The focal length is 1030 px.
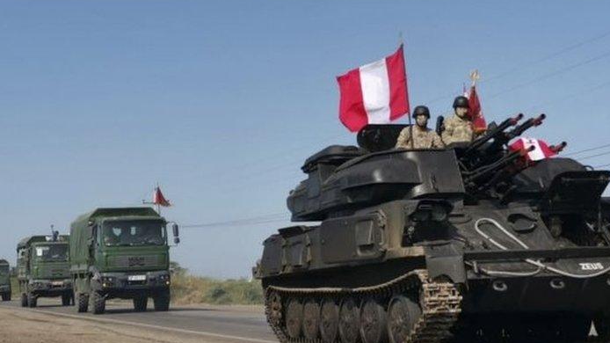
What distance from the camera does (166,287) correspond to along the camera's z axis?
106ft

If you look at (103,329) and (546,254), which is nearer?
(546,254)

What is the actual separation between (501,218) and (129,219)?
20180 mm

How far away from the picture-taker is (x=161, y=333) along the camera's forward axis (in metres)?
20.4

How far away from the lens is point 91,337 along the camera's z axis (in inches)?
749

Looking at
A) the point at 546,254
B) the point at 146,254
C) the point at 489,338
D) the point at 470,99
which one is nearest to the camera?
the point at 546,254

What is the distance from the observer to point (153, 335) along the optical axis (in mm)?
19739

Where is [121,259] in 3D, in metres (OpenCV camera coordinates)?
(-5.58, 2.69, 31.29)

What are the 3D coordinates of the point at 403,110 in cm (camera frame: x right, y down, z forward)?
(172, -107, 1808)

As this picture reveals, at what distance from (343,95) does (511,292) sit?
299 inches

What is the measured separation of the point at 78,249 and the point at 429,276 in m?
24.5

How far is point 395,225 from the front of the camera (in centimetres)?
1264

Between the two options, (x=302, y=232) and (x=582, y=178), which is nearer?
(x=582, y=178)

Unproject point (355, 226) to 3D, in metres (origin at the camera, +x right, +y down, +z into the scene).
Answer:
(0.67, 0.72, 13.52)

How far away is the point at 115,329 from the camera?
73.4ft

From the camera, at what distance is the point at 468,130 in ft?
49.4

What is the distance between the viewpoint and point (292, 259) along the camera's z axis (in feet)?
53.4

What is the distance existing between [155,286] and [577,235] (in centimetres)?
2036

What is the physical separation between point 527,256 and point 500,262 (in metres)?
0.39

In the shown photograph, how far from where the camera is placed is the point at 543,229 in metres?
13.1

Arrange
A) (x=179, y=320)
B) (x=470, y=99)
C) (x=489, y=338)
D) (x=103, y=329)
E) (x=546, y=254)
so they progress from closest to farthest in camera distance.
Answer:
1. (x=546, y=254)
2. (x=489, y=338)
3. (x=470, y=99)
4. (x=103, y=329)
5. (x=179, y=320)

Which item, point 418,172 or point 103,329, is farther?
point 103,329

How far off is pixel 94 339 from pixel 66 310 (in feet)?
64.3
